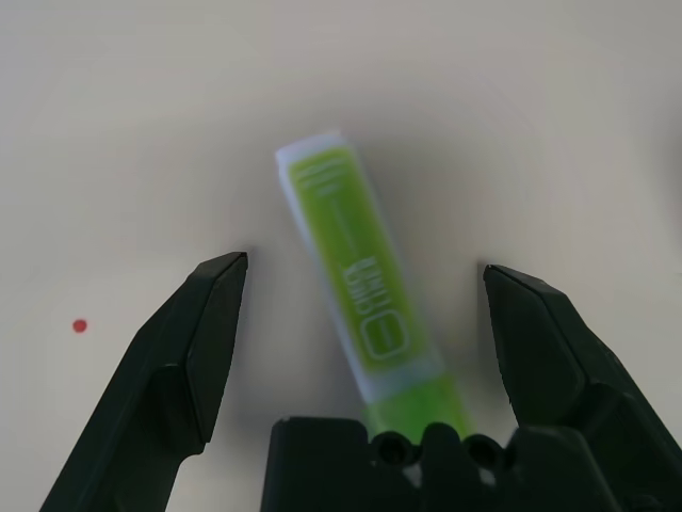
I want to know how far the spot at pixel (183, 203) is from the camera. Measure in metres.
=> Around 0.132 m
I want to know how far the spot at pixel (465, 467) is from the camera. Measure in metres.
=> Around 0.058 m
I want to know how far the spot at pixel (22, 79) is from the camera. Measure in metres.
=> Around 0.140 m
I want to know how far the spot at pixel (188, 65) is from the camera. Measure in metres.
=> Around 0.138 m
I want to know how far the spot at pixel (412, 273) is from the camera. Measure in metres.
=> Around 0.125 m
